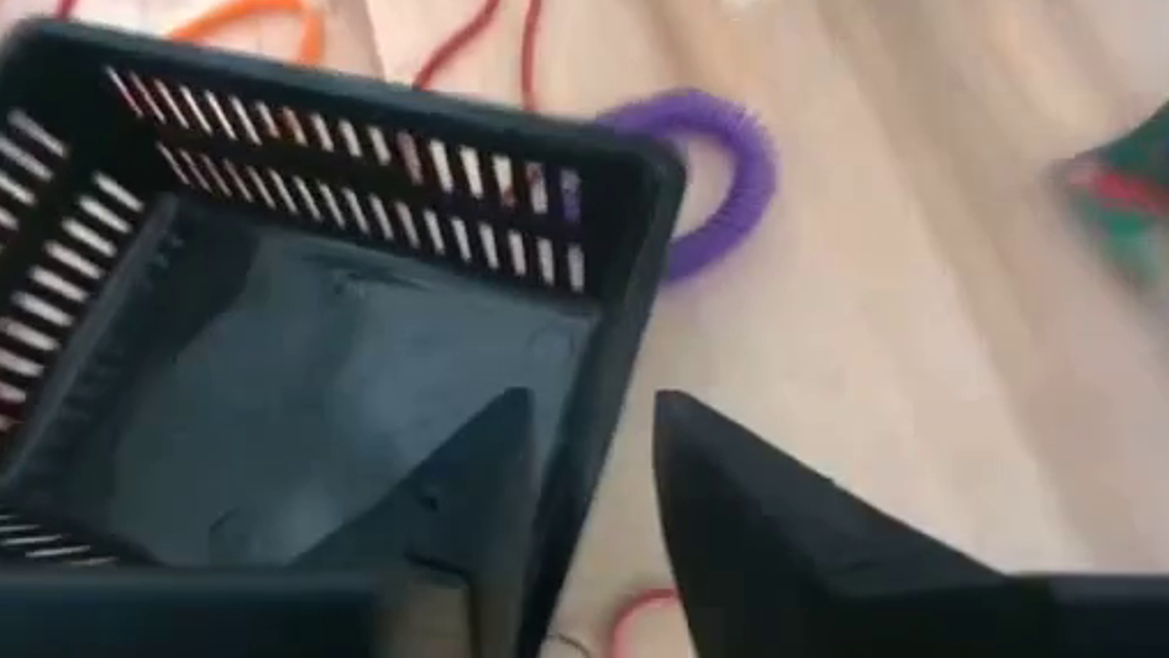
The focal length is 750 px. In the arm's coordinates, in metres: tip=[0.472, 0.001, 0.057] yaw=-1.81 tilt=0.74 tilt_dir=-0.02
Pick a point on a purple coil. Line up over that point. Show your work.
Purple coil: at (675, 113)
Going straight down, the gripper lands at: (612, 429)
Gap right in the image: about 0.014 m
Gap up in the image: about 0.086 m
Image right, in the arm's axes = (cos(yaw), sin(yaw)) = (cos(-1.81), sin(-1.81)) = (-0.237, -0.972)
Image up, in the arm's axes = (-sin(yaw), cos(yaw)) = (0.972, -0.237)
Move = gap right * image right + gap up * image up = 0.014 * (-0.237, -0.972) + 0.086 * (0.972, -0.237) = (0.080, -0.034) m
New position = tip + move = (0.472, 0.001) + (0.080, -0.034) = (0.552, -0.033) m
Distance to move = sqrt(0.080^2 + (-0.034)^2) = 0.087 m
Lined up before moving (within 0.02 m)? 0.087 >= 0.02, so no
